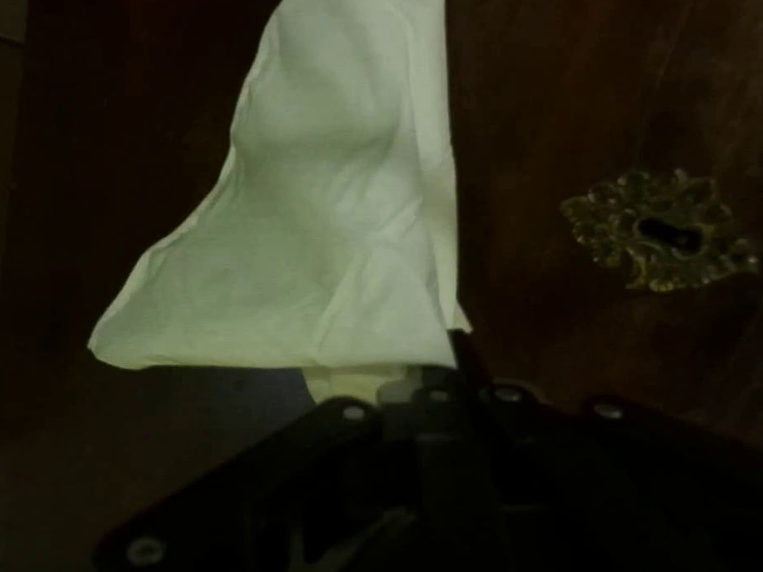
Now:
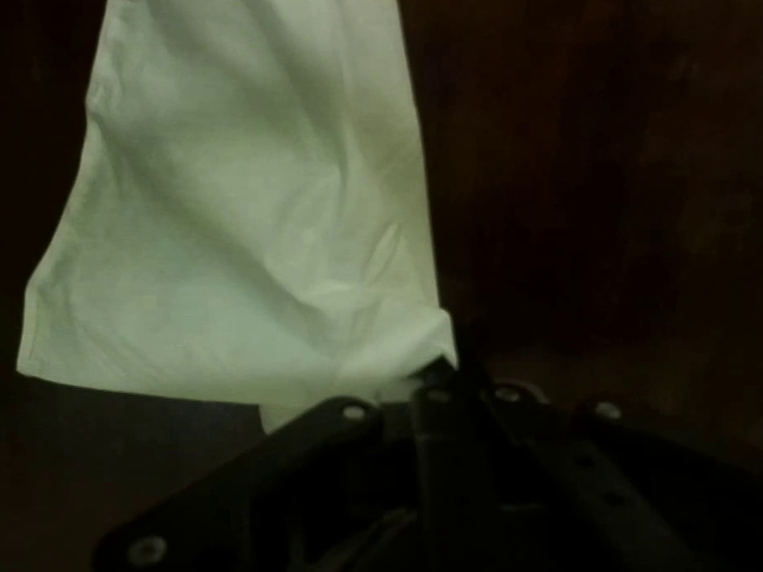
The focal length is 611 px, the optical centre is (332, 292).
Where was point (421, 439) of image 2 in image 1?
on the gripper
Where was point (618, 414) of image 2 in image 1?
on the gripper
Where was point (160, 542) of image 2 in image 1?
on the gripper
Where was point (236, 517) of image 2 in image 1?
on the gripper
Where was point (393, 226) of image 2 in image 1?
hidden
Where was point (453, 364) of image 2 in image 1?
on the gripper
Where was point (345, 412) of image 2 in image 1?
on the gripper
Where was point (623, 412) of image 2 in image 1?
on the gripper
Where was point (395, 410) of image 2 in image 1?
on the gripper
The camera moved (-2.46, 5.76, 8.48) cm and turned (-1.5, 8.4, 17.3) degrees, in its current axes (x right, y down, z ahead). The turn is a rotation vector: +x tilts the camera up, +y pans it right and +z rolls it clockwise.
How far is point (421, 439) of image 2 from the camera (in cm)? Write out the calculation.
Same point in image 1: it moves with the camera, so can't triangulate
Estimated depth ≈ 10.5 cm
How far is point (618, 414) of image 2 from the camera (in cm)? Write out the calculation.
Same point in image 1: it moves with the camera, so can't triangulate
Estimated depth ≈ 11.8 cm
